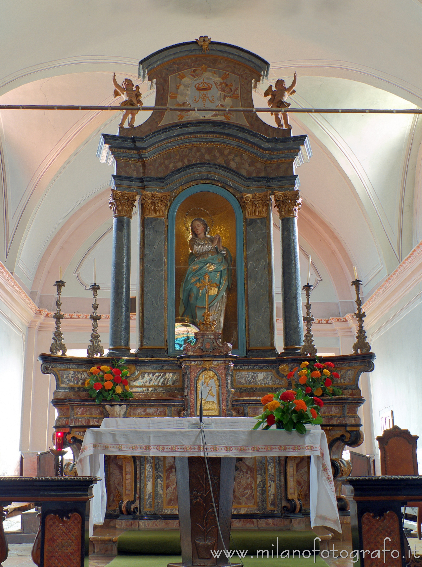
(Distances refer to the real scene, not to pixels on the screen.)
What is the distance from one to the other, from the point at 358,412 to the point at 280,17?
897 centimetres

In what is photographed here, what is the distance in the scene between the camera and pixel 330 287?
15.9 m

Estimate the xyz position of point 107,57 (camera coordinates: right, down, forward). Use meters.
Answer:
(-1.77, -3.88, 10.62)

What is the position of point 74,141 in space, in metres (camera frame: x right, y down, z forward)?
(-2.93, -3.05, 13.29)

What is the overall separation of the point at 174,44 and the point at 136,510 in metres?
6.70

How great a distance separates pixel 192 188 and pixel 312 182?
278 inches

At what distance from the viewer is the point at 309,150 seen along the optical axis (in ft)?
28.3

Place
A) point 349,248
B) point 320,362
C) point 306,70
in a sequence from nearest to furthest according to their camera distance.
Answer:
point 320,362 → point 306,70 → point 349,248

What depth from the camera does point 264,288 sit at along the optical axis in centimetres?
800

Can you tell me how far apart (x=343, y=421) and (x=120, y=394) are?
8.05 feet

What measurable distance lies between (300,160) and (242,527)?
4.96m

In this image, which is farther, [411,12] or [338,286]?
[338,286]

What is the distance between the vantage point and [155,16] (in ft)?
32.7

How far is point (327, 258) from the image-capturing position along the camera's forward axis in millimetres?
15906

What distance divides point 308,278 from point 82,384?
11.6ft

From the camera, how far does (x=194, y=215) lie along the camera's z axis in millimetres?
8781

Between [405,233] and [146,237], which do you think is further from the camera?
[405,233]

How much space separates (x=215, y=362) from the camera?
6.93 m

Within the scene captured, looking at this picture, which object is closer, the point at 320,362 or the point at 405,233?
the point at 320,362

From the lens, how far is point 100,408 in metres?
6.79

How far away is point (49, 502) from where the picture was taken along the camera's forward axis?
3.61 m

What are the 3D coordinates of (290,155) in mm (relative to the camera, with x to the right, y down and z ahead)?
(1064, -1718, 8312)

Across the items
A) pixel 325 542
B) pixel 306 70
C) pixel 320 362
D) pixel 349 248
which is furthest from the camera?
pixel 349 248
